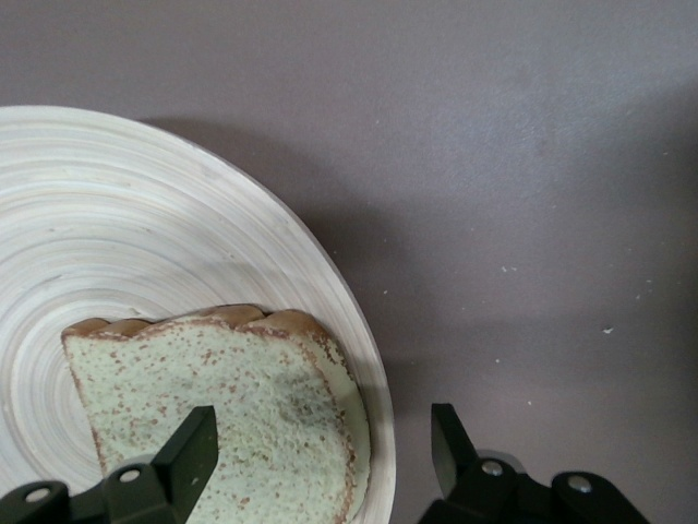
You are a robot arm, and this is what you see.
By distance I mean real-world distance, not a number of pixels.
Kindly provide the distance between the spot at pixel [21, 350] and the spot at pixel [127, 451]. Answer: 9.1 cm
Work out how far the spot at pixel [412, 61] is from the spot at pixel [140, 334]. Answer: 17.3 cm
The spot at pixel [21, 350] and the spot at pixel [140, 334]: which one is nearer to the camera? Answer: the spot at pixel [140, 334]
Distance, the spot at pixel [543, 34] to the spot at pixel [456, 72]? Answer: 4.0 cm
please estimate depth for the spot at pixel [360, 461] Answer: 18.0 cm
